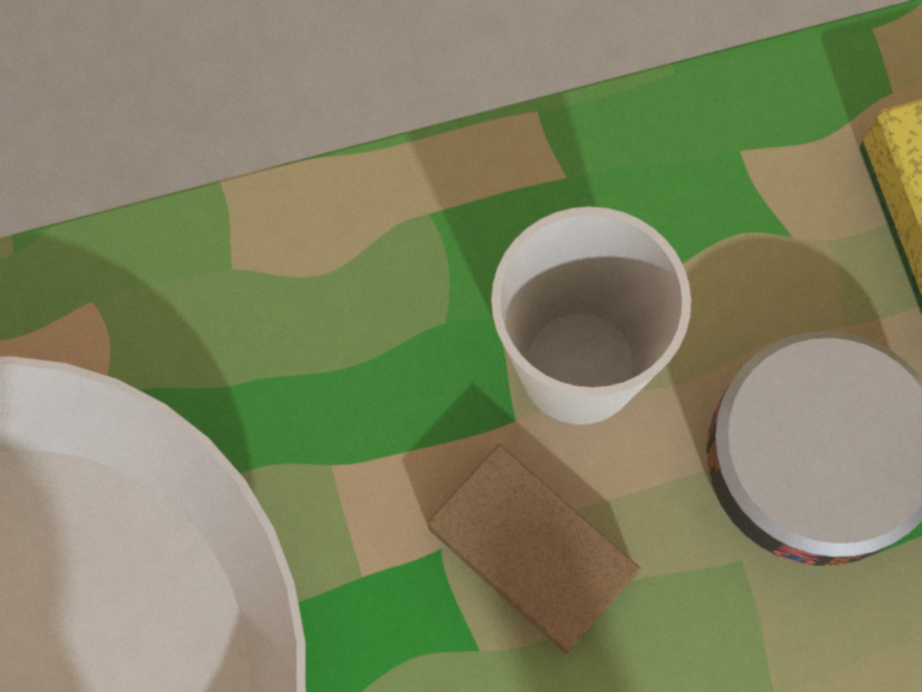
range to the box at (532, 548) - 52.7 centimetres
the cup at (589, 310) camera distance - 56.5 centimetres
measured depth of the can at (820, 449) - 51.9 centimetres
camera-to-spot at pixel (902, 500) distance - 51.3 centimetres
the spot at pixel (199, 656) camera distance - 53.6 centimetres
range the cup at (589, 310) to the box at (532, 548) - 10.0 centimetres
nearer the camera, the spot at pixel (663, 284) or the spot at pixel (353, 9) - The spot at pixel (663, 284)
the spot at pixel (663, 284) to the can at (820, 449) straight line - 8.6 centimetres
